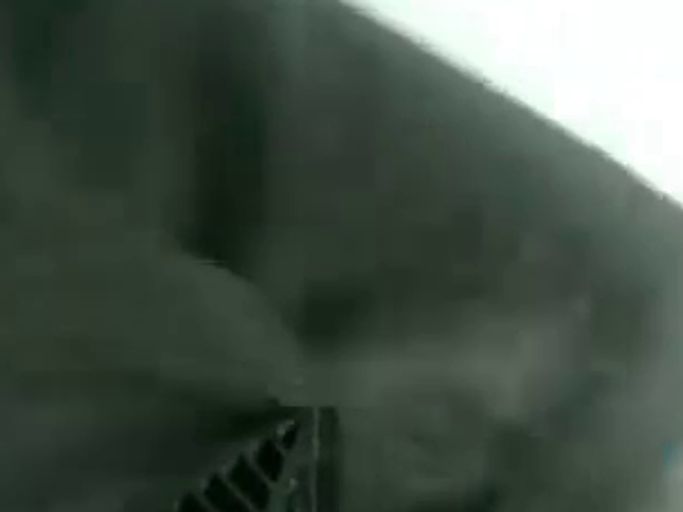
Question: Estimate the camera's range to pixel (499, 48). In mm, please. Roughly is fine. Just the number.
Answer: 180

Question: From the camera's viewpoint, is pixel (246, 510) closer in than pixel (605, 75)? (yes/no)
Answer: yes

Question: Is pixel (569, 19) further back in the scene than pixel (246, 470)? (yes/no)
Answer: yes

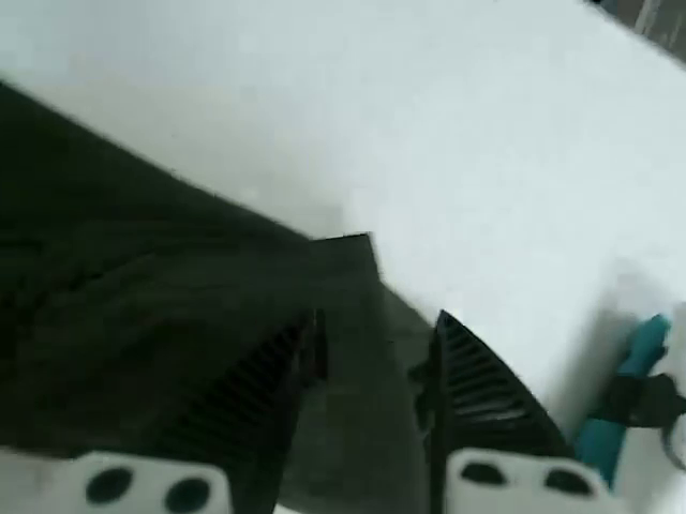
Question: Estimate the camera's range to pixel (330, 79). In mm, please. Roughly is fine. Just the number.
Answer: 204

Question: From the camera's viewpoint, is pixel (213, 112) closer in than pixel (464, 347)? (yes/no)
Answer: no

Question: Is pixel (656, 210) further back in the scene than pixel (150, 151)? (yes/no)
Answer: yes

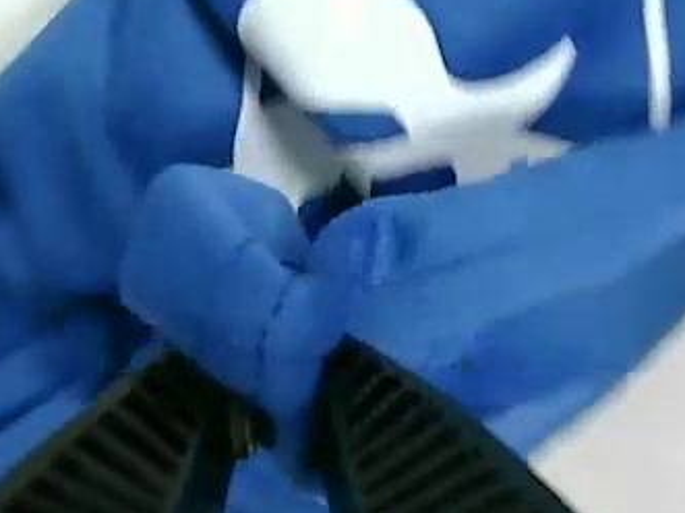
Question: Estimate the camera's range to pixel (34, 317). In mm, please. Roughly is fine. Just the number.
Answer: 175

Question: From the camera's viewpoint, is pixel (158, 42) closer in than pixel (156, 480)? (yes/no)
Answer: no

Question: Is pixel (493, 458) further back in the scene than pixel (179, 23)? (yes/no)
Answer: no

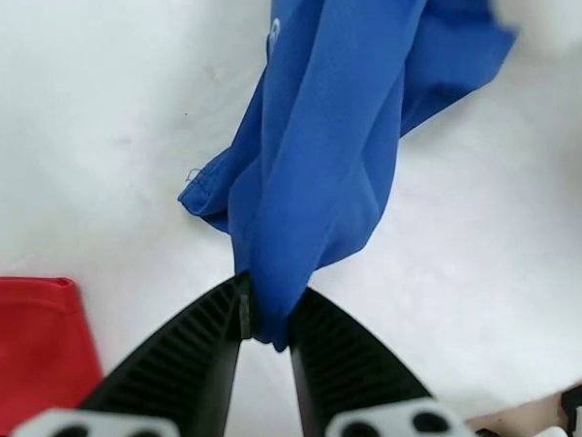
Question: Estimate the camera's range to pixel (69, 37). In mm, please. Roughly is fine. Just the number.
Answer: 184

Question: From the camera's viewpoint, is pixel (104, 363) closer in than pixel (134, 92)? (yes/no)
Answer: no

